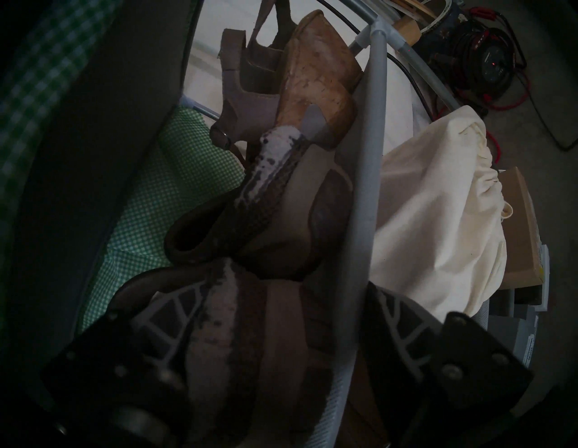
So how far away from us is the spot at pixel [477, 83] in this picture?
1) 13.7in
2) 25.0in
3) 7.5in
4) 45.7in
2
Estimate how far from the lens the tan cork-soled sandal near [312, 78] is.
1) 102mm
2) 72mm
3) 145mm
3
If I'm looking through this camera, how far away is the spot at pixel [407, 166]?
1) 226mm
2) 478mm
1
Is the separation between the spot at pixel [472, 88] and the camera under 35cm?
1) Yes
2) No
2
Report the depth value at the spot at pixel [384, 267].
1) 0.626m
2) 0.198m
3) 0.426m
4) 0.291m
2
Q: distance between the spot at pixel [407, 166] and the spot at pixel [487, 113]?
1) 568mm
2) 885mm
2
